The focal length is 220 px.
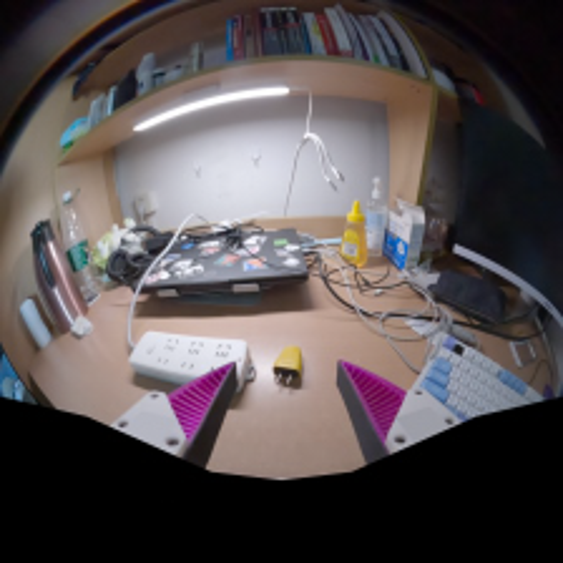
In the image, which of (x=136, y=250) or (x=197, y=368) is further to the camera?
(x=136, y=250)

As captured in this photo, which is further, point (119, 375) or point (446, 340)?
point (119, 375)

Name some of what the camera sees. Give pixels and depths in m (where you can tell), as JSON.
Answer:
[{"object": "white keyboard", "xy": [478, 383]}, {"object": "white power strip", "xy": [182, 355], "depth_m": 0.260}, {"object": "wooden desk", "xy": [282, 433], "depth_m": 0.195}, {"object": "dark flask", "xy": [56, 267]}, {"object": "small yellow charger", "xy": [287, 363], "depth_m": 0.254}]

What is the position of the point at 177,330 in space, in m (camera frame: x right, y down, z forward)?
(-0.183, 0.087, 0.347)

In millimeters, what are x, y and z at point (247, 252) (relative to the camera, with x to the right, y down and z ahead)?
(-72, -59, 454)

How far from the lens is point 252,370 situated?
0.890ft

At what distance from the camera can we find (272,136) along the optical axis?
24.64 inches

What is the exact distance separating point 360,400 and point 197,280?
339mm

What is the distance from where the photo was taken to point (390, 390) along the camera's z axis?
0.319 ft

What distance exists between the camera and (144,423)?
0.065 meters

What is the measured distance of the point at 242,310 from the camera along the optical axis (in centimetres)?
39.0

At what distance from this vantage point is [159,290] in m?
0.369

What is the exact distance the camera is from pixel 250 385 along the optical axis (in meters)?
0.254

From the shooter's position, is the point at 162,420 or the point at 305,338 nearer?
the point at 162,420

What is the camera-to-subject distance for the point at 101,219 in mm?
562

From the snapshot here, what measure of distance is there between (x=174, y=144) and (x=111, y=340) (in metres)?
0.695

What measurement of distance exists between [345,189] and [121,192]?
0.919m

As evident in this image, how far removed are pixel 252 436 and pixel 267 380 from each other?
8.0 cm
